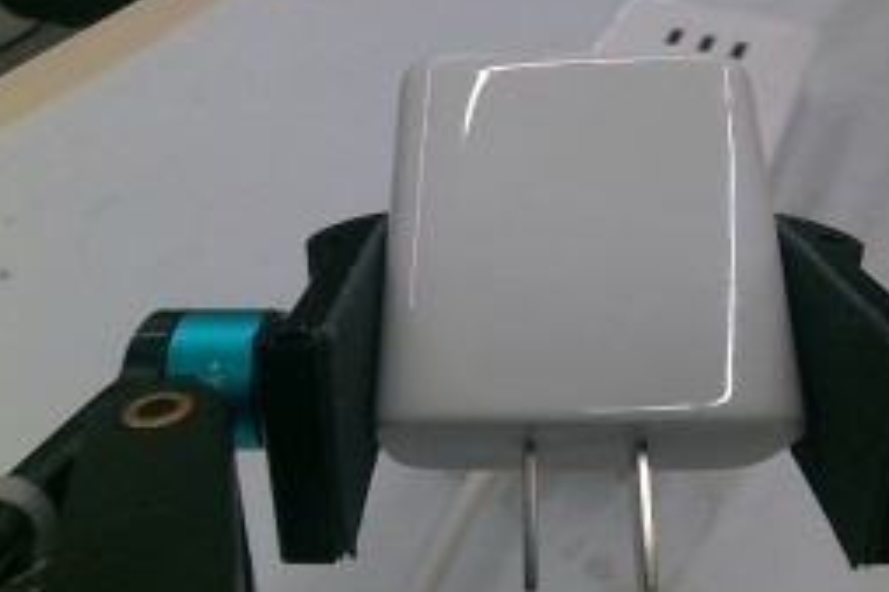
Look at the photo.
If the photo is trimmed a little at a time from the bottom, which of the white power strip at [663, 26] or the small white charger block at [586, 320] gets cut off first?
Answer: the small white charger block
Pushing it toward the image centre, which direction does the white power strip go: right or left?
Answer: left
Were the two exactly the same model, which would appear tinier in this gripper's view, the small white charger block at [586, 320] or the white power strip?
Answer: the white power strip
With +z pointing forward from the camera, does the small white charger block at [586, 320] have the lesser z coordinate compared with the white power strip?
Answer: yes
